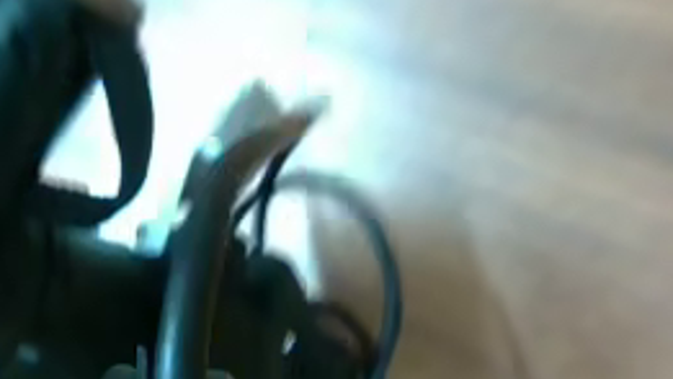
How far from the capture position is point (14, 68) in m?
0.18

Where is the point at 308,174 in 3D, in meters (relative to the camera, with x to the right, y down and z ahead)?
(-0.014, -0.008, 0.393)

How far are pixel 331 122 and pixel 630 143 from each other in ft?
0.41

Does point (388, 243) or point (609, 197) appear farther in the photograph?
point (388, 243)

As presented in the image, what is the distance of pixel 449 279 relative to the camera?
358 millimetres

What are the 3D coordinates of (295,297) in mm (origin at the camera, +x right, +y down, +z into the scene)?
(-14, 34, 274)

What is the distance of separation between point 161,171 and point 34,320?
20.5 cm

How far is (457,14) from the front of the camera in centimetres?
39.2

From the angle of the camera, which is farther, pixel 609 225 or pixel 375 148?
pixel 375 148

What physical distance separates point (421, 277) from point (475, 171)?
50 mm

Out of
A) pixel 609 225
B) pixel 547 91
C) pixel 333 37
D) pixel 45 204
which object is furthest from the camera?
pixel 333 37

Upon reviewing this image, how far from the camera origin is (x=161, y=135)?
427 mm

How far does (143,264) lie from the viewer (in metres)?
0.25

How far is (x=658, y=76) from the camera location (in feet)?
1.17

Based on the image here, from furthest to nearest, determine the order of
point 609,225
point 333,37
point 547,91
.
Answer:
1. point 333,37
2. point 547,91
3. point 609,225

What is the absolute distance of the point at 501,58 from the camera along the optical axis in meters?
0.38

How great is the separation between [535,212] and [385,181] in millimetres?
63

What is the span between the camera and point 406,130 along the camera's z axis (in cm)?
38.3

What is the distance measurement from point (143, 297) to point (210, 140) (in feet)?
0.58

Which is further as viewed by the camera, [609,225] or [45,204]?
[609,225]

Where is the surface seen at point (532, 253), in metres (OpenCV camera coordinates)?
(0.074, 0.024, 0.351)

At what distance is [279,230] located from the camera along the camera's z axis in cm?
38.9

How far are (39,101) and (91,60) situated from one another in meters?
0.02
